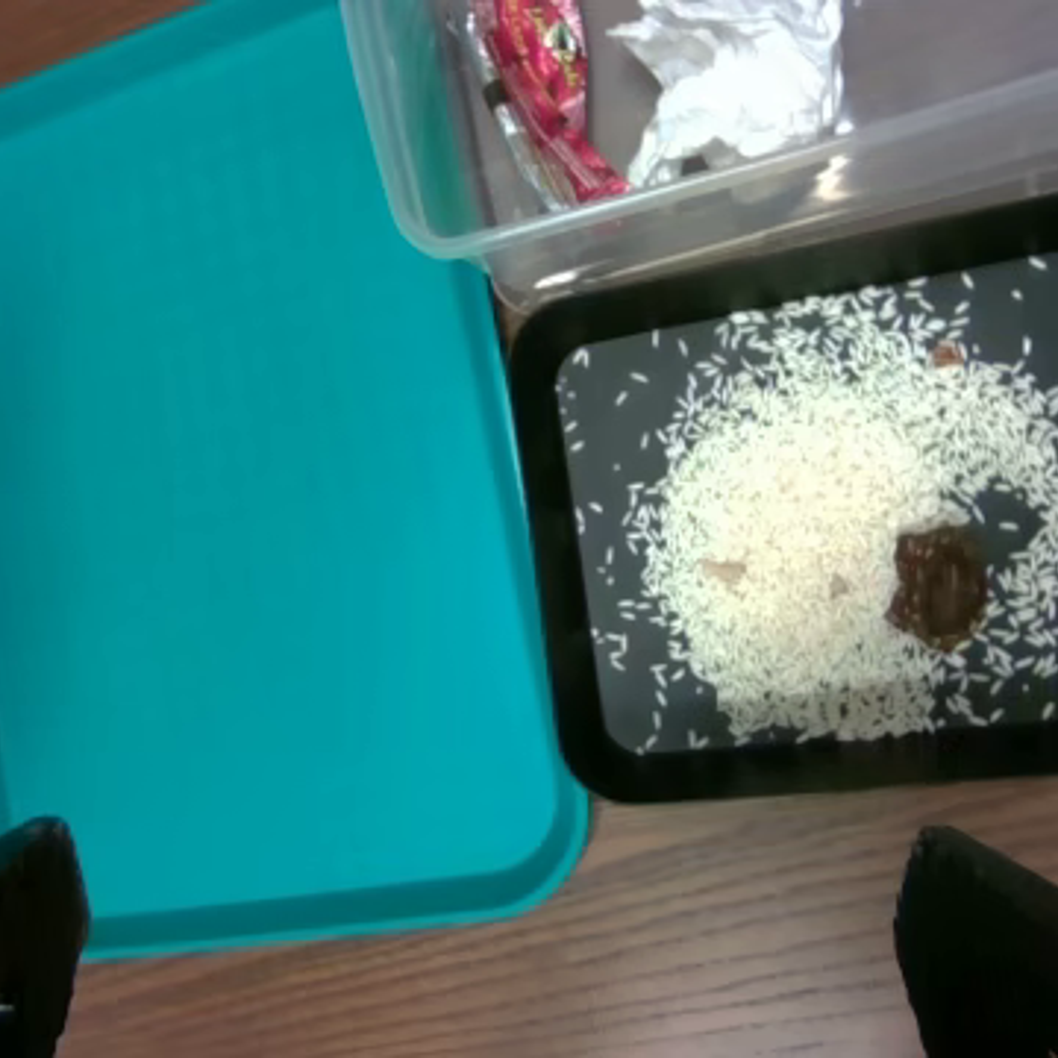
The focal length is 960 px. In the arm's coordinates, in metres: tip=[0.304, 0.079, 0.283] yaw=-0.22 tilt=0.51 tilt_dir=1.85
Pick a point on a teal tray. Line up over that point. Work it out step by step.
Teal tray: at (204, 392)
Going straight down, the gripper lands at: (679, 623)
Gap right in the image ≈ -0.214 m
Gap up in the image ≈ 0.101 m
Image right, in the arm's axes = (cos(yaw), sin(yaw)) = (cos(-0.22), sin(-0.22)) = (0.976, -0.218)
Image up, in the arm's axes = (-sin(yaw), cos(yaw)) = (0.218, 0.976)
Move = gap right × image right + gap up × image up = -0.214 × (0.976, -0.218) + 0.101 × (0.218, 0.976) = (-0.187, 0.145) m
Goal = tip + move = (0.304, 0.079) + (-0.187, 0.145) = (0.117, 0.224) m
Length of the move = √((-0.187)² + 0.145²) = 0.237 m
Lined up already (within 0.02 m)? 0.237 ≥ 0.02, so no
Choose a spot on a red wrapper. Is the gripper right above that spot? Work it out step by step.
Red wrapper: at (548, 45)
Going straight down, the gripper lands at: (679, 623)
Gap right in the image ≈ -0.049 m
Gap up in the image ≈ 0.228 m
Image right, in the arm's axes = (cos(yaw), sin(yaw)) = (cos(-0.22), sin(-0.22)) = (0.976, -0.218)
Image up, in the arm's axes = (-sin(yaw), cos(yaw)) = (0.218, 0.976)
Move = gap right × image right + gap up × image up = -0.049 × (0.976, -0.218) + 0.228 × (0.218, 0.976) = (0.002, 0.233) m
Goal = tip + move = (0.304, 0.079) + (0.002, 0.233) = (0.306, 0.312) m
Length of the move = √(0.002² + 0.233²) = 0.233 m
Lined up (within 0.02 m)? 0.233 ≥ 0.02, so no
